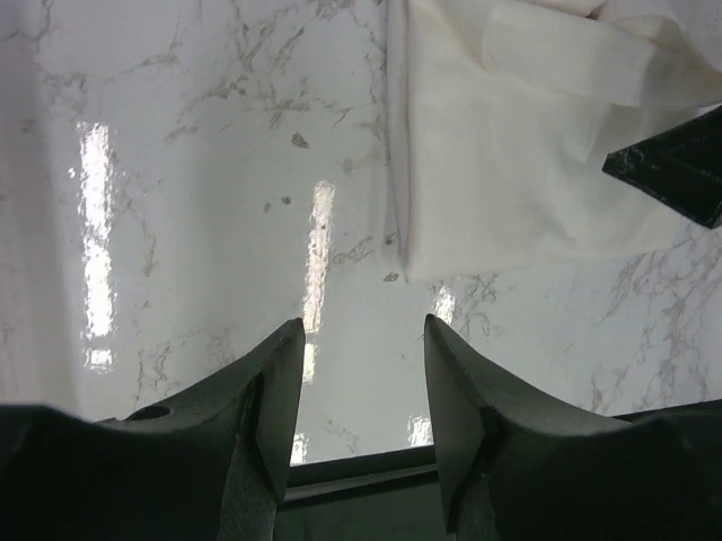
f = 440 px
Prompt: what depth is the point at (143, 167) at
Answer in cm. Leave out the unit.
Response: 21.9

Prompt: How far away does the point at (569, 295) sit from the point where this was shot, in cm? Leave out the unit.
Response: 36.3

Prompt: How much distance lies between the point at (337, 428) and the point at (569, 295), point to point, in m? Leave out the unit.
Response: 0.214

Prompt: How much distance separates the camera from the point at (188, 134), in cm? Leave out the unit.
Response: 22.3

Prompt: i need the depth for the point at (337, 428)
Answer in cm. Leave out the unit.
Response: 31.1

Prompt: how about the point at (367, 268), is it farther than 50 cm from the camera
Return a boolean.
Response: False

